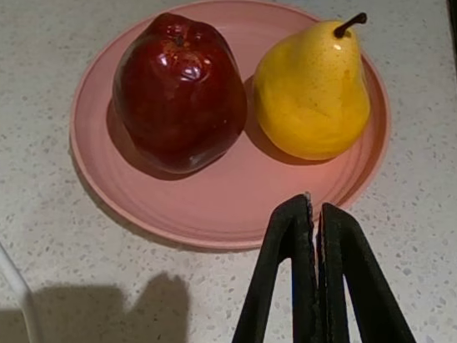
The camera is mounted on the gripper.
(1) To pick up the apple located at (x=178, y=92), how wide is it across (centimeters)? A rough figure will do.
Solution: 7
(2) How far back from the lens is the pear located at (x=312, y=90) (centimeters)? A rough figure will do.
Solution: 29
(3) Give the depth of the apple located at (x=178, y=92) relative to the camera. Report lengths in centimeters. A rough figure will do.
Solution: 27
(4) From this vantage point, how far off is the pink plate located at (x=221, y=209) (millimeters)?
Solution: 325
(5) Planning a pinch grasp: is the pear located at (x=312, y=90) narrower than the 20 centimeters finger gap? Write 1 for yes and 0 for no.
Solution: 1
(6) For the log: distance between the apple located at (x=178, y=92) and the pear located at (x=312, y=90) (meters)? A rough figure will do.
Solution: 0.07
